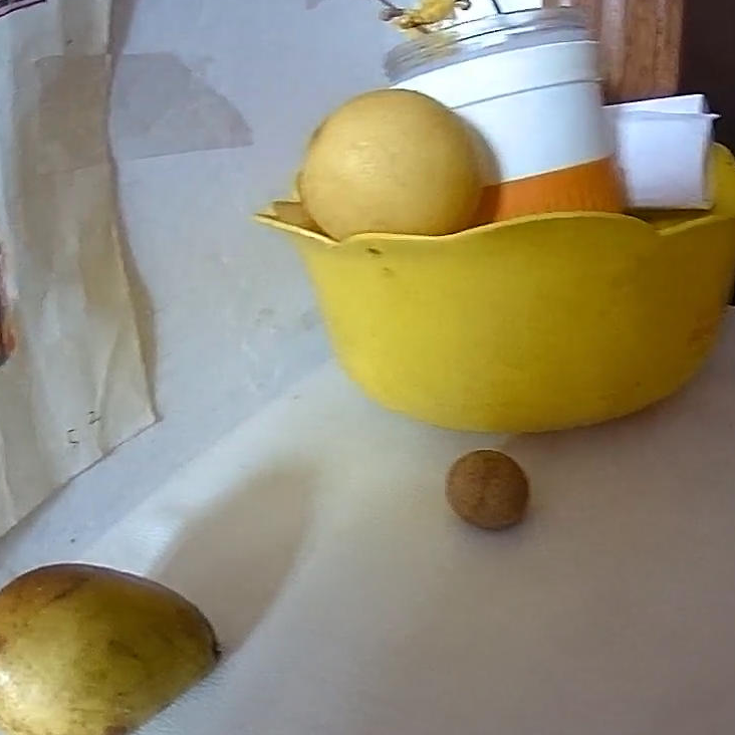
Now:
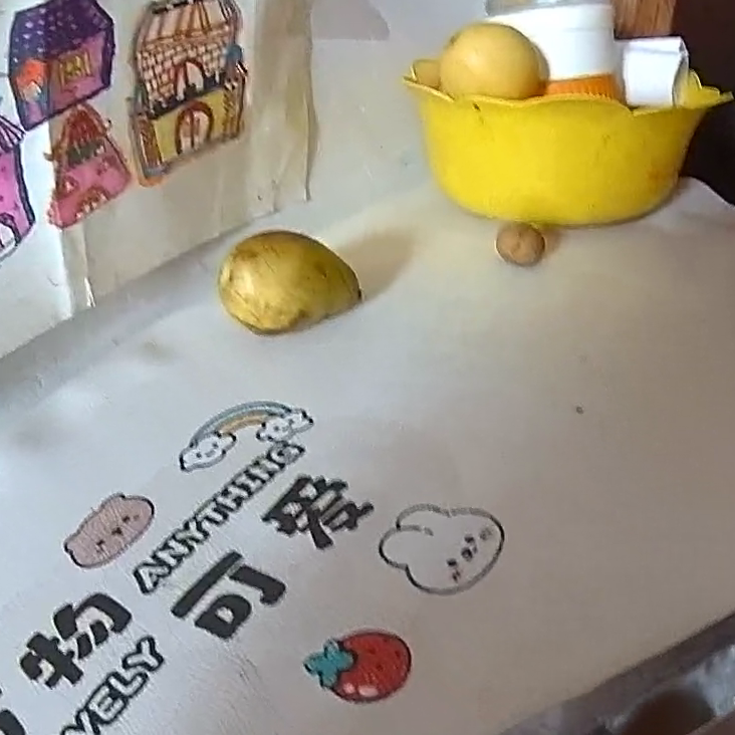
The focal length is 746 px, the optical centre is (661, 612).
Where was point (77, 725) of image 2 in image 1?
out of view
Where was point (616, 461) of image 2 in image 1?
out of view
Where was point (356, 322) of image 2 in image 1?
[217, 717]
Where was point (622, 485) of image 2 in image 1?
out of view
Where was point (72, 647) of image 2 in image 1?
out of view
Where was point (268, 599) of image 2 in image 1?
out of view
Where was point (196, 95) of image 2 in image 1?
out of view
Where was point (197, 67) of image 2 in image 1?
out of view
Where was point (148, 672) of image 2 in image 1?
out of view
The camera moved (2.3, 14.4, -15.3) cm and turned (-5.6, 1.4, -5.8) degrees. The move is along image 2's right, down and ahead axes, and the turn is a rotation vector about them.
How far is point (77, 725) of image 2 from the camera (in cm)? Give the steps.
Match in image 1: out of view, so can't triangulate
Depth by eye: about 16.9 cm
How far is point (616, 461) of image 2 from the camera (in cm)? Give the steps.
Match in image 1: out of view, so can't triangulate
Depth by eye: about 28.2 cm
